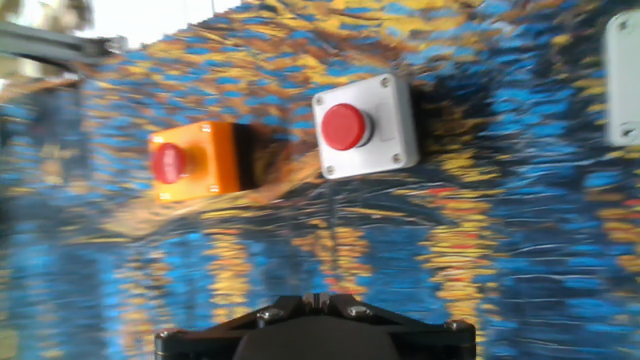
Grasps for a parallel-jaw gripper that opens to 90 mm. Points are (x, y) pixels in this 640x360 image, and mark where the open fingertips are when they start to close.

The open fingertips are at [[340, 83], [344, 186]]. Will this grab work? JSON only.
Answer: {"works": true}

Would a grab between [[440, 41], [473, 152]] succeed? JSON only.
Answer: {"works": false, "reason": "misses"}

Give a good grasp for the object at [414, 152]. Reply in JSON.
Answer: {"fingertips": [[358, 76], [371, 183]]}

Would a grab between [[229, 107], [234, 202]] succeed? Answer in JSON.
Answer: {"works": false, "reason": "misses"}

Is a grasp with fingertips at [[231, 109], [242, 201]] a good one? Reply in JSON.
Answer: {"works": false, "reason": "misses"}

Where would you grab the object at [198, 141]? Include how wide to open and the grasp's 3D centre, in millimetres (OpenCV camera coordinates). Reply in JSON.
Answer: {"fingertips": [[183, 118], [194, 208]], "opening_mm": 90, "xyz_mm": [-133, -13, 449]}

